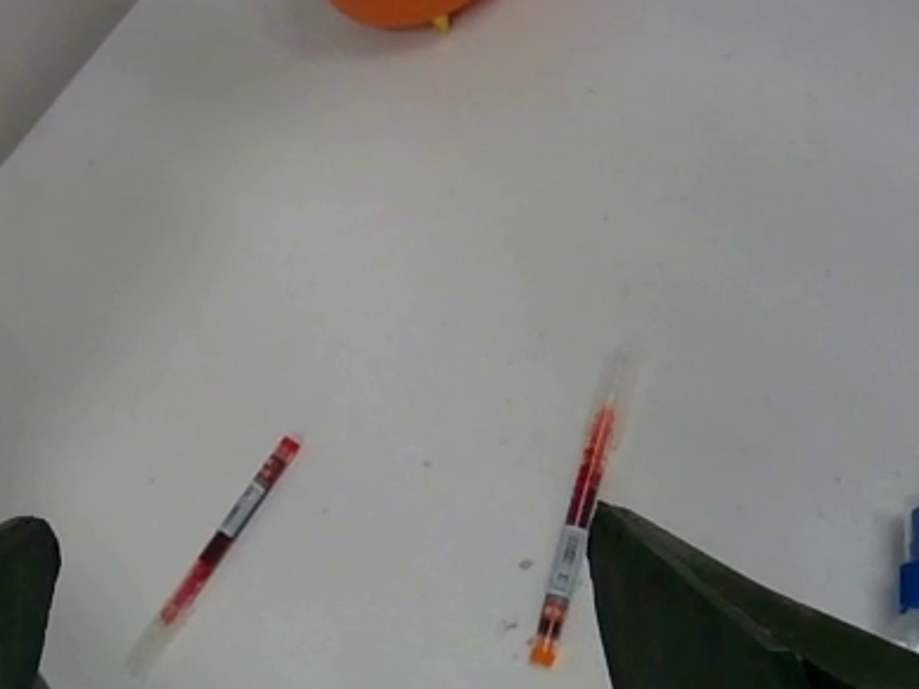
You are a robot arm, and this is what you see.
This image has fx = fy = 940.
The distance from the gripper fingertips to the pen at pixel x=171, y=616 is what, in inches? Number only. 13.6
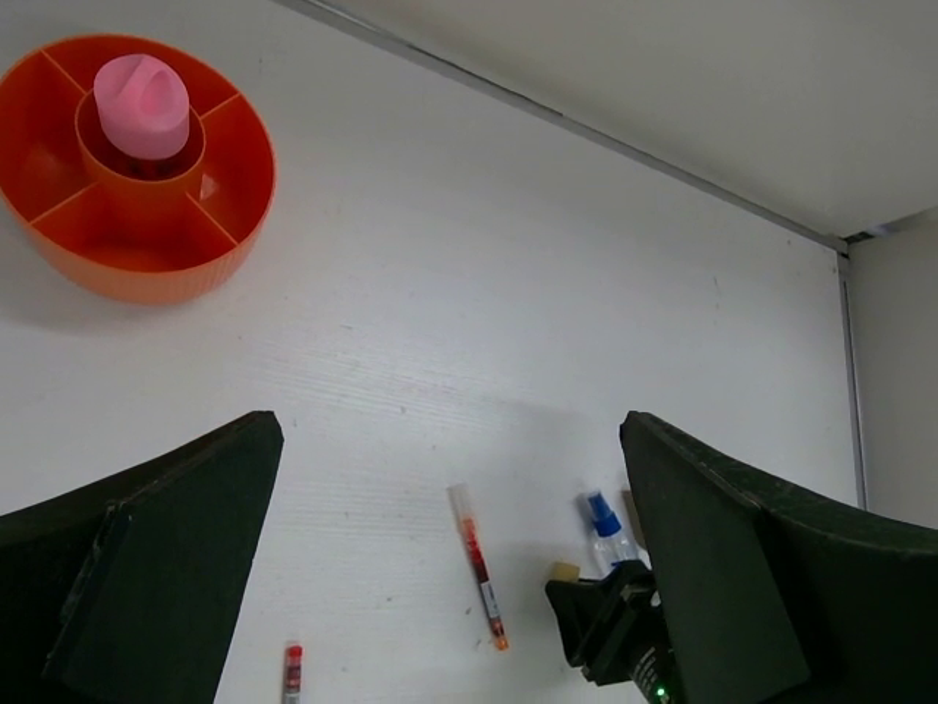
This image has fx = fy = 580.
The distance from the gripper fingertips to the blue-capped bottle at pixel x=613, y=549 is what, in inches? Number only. 16.7
